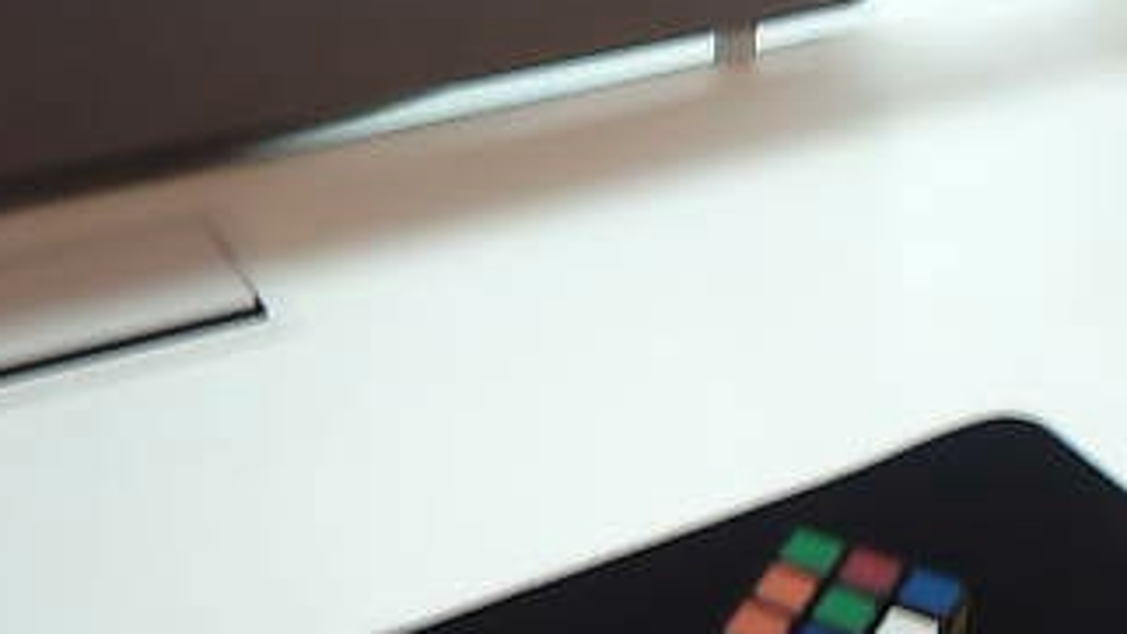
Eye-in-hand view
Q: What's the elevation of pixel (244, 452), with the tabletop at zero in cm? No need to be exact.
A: 0
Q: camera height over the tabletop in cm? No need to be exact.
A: 37
